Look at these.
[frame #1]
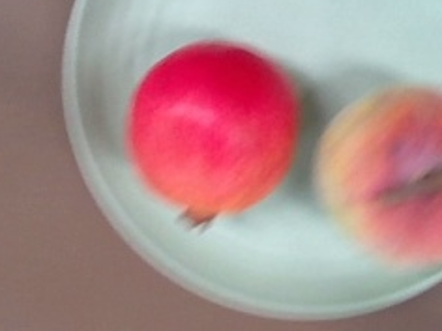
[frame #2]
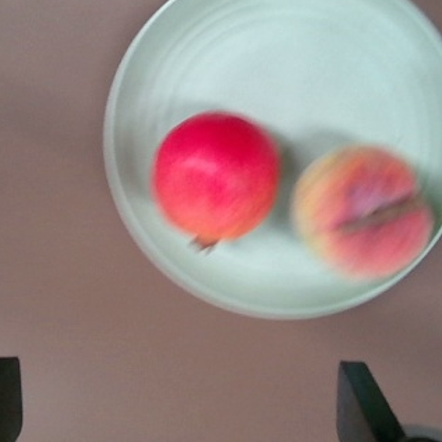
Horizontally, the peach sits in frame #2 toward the right.
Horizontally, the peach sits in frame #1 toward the right.
